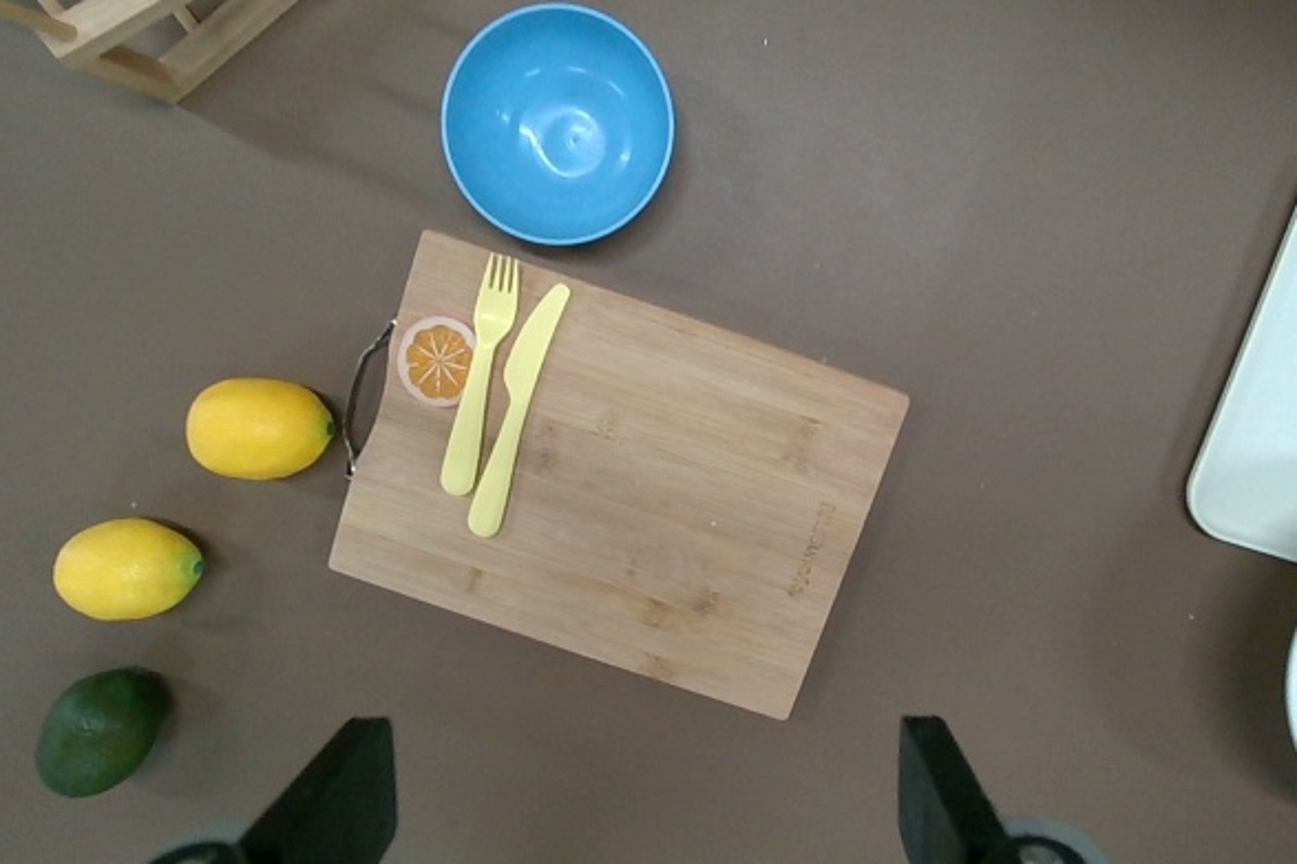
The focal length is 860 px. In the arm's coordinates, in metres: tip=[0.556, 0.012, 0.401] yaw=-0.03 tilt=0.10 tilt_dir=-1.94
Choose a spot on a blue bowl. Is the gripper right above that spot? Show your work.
Blue bowl: pixel (555, 104)
Spot straight below the gripper: (706, 399)
Error right in the picture ≈ -0.090 m
Error up in the picture ≈ 0.184 m
Picture right, in the arm's axes = (cos(yaw), sin(yaw)) = (cos(-0.03), sin(-0.03)) = (1.000, -0.030)
Picture up, in the arm's axes = (-sin(yaw), cos(yaw)) = (0.030, 1.000)
Move = error right × picture right + error up × picture up = -0.090 × (1.000, -0.030) + 0.184 × (0.030, 1.000) = (-0.084, 0.187) m
New position = tip + move = (0.556, 0.012) + (-0.084, 0.187) = (0.472, 0.199) m
Length of the move = √((-0.084)² + 0.187²) = 0.205 m
Lined up (within 0.02 m)? 0.205 ≥ 0.02, so no
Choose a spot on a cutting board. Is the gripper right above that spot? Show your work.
Cutting board: pixel (699, 473)
Spot straight below the gripper: (706, 399)
Error right in the picture ≈ -0.006 m
Error up in the picture ≈ -0.048 m
Picture right, in the arm's axes = (cos(yaw), sin(yaw)) = (cos(-0.03), sin(-0.03)) = (1.000, -0.030)
Picture up, in the arm's axes = (-sin(yaw), cos(yaw)) = (0.030, 1.000)
Move = error right × picture right + error up × picture up = -0.006 × (1.000, -0.030) + (-0.048) × (0.030, 1.000) = (-0.007, -0.048) m
New position = tip + move = (0.556, 0.012) + (-0.007, -0.048) = (0.549, -0.036) m
Length of the move = √((-0.007)² + (-0.048)²) = 0.049 m
Lined up (within 0.02 m)? 0.049 ≥ 0.02, so no
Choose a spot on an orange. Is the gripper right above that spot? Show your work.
Orange: pixel (438, 345)
Spot straight below the gripper: (706, 399)
Error right in the picture ≈ -0.171 m
Error up in the picture ≈ 0.038 m
Picture right, in the arm's axes = (cos(yaw), sin(yaw)) = (cos(-0.03), sin(-0.03)) = (1.000, -0.030)
Picture up, in the arm's axes = (-sin(yaw), cos(yaw)) = (0.030, 1.000)
Move = error right × picture right + error up × picture up = -0.171 × (1.000, -0.030) + 0.038 × (0.030, 1.000) = (-0.170, 0.043) m
New position = tip + move = (0.556, 0.012) + (-0.170, 0.043) = (0.386, 0.055) m
Length of the move = √((-0.170)² + 0.043²) = 0.175 m
Lined up (within 0.02 m)? 0.175 ≥ 0.02, so no
